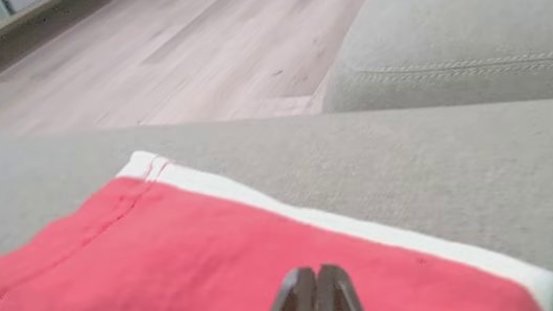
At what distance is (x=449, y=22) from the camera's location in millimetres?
465

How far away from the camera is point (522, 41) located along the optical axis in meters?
0.421

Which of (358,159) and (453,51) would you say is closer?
(358,159)

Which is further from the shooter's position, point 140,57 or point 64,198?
point 140,57

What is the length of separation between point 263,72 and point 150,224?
4.300ft

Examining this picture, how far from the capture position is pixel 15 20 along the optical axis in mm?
2299

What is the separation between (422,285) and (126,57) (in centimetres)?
190.5

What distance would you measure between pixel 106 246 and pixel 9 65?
7.870ft

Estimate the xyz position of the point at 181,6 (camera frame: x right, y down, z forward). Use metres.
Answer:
(-0.396, -0.613, 2.324)

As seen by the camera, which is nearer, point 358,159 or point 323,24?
point 358,159

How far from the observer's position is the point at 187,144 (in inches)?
13.54

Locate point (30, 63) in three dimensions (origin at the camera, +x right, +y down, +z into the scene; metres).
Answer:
(-0.984, -0.361, 2.214)

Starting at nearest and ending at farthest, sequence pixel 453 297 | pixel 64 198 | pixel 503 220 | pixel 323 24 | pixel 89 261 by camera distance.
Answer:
pixel 453 297, pixel 89 261, pixel 503 220, pixel 64 198, pixel 323 24

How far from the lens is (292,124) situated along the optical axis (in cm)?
32.8

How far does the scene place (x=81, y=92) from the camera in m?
1.735

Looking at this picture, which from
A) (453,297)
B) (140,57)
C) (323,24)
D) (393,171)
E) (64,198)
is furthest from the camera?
(140,57)

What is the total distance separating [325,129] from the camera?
0.307m

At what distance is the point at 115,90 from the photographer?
166.1 centimetres

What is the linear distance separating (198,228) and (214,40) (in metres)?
1.709

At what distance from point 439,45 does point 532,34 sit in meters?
0.074

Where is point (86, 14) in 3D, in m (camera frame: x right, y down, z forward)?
(-0.926, -0.677, 2.719)

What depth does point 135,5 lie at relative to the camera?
2554mm

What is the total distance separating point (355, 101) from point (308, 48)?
1056 millimetres
